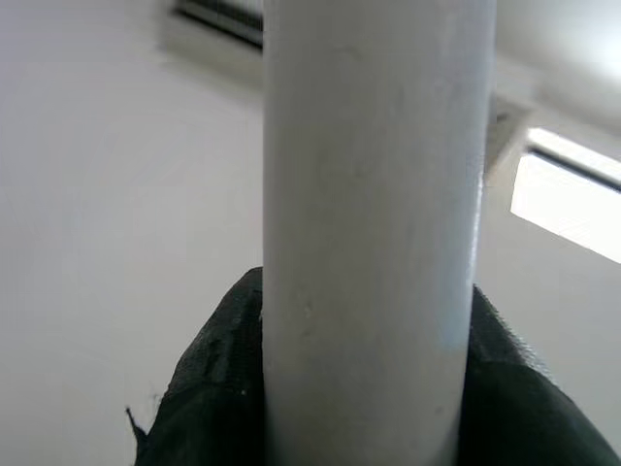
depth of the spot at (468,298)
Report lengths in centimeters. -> 6.2 centimeters.
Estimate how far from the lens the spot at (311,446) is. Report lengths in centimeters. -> 6.0 centimeters.
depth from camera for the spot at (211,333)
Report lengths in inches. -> 2.6 inches.
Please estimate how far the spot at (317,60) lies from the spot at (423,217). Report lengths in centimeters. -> 2.8 centimeters.
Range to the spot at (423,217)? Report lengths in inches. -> 2.2 inches.
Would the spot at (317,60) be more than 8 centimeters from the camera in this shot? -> No.
